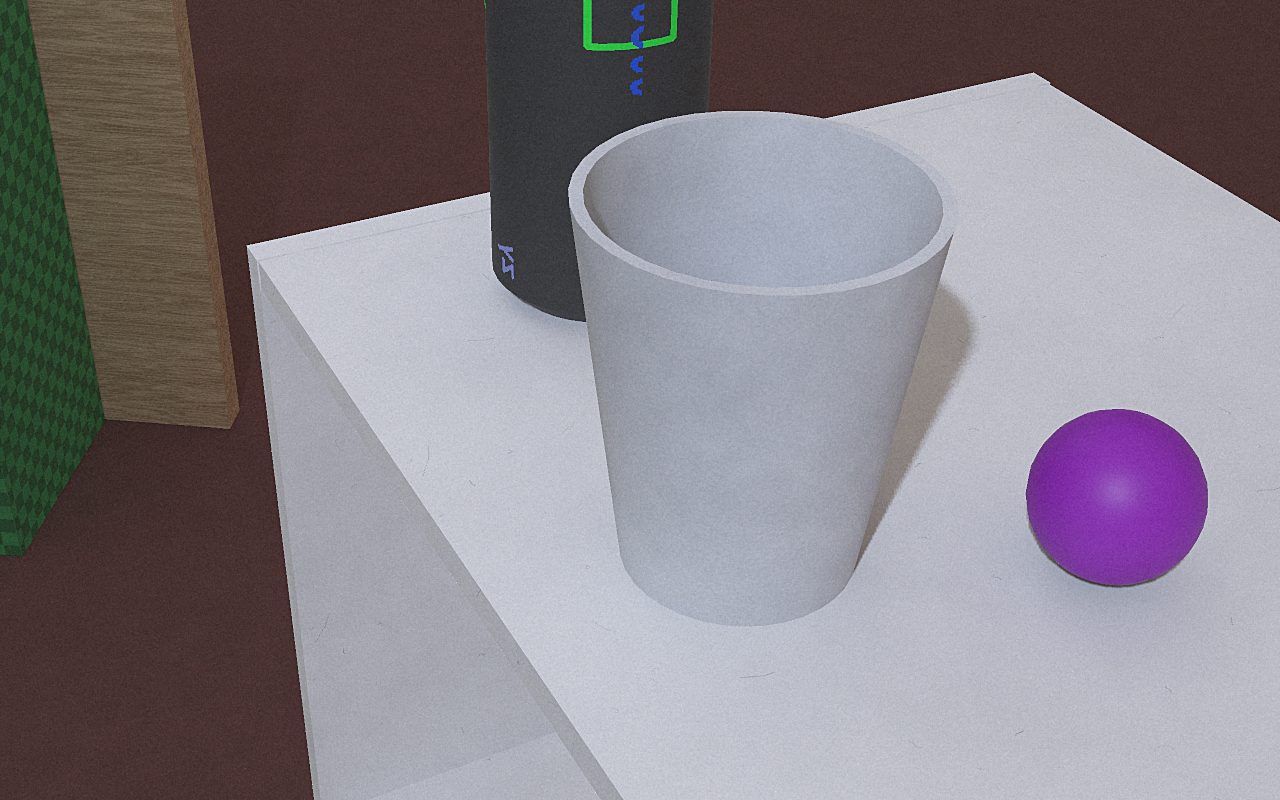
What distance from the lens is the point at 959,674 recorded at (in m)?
0.373

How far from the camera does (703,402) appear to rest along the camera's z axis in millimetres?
342

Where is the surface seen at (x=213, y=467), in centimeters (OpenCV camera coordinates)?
(-67.2, 10.6, 273.2)

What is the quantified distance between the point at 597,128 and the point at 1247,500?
0.187 metres

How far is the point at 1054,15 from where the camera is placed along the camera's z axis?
14.259ft

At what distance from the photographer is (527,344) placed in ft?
1.561

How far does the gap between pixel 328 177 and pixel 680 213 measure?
3245mm

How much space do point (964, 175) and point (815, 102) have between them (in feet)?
11.131

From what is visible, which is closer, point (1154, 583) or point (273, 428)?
point (1154, 583)

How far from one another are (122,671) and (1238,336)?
2094 millimetres

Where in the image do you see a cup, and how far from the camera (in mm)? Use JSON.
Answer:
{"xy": [752, 374], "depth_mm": 334}

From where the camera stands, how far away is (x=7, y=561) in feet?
8.314

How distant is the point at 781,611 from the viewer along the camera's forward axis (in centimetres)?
38.2

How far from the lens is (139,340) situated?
2.729 metres

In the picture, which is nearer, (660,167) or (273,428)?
(660,167)

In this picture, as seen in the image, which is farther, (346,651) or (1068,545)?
(346,651)

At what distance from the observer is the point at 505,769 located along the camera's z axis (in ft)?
2.183

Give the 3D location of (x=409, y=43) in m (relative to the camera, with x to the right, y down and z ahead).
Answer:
(-0.547, -0.845, 4.111)
